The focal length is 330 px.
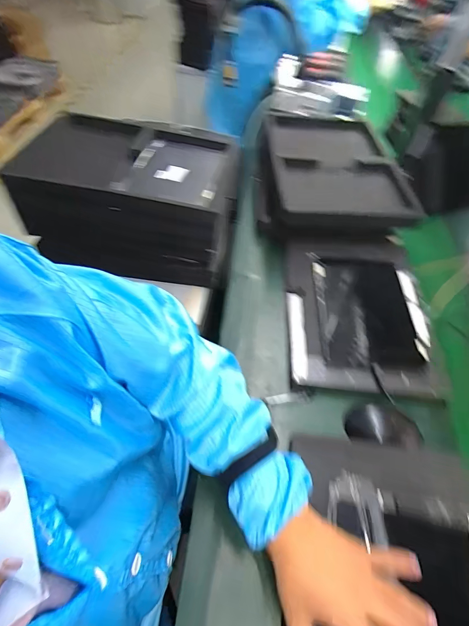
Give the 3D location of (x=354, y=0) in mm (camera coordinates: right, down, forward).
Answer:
(342, -887, 968)

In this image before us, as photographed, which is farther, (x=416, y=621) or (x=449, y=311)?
(x=449, y=311)

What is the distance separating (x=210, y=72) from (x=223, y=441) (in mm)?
1734

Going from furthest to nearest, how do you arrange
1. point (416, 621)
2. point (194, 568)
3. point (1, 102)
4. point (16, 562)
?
point (1, 102) → point (194, 568) → point (416, 621) → point (16, 562)

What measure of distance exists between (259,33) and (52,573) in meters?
1.33

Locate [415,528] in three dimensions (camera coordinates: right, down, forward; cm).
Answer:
(22.6, 26.8, 41.3)

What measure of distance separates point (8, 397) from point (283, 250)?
59.5 centimetres

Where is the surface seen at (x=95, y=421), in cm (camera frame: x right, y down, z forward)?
(-11.7, 9.1, 27.8)

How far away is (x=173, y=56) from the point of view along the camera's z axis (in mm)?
1701

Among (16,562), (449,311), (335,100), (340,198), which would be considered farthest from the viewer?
(335,100)

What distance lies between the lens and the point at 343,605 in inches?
12.80

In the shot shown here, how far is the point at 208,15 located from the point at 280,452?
5.455 ft

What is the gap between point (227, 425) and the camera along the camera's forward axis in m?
0.36

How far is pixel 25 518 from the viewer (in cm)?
19.8

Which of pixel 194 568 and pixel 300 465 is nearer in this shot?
pixel 300 465

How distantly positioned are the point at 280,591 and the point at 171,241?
1.908ft

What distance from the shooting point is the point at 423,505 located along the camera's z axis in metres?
0.43

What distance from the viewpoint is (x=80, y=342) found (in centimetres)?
26.2

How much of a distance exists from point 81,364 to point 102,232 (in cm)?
49.7

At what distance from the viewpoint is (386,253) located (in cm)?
70.6

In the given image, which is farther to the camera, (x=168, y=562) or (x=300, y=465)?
(x=168, y=562)

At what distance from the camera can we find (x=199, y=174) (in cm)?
76.8

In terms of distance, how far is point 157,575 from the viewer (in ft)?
1.38
